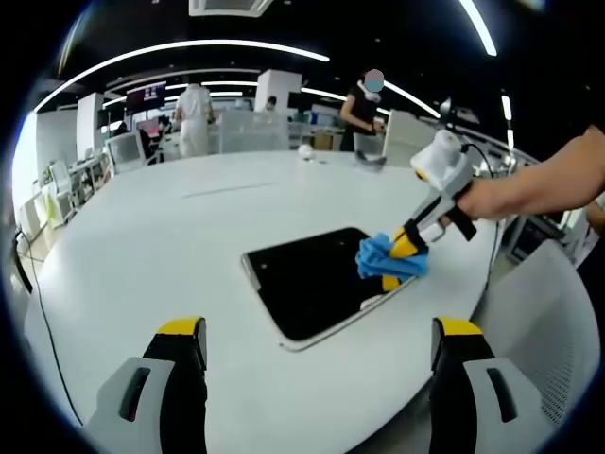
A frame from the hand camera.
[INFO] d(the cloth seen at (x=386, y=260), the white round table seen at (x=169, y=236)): 374 mm.
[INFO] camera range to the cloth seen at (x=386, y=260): 290 mm.
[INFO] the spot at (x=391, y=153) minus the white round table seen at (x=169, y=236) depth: 833 mm.
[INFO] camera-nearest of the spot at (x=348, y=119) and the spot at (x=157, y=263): The spot at (x=157, y=263).
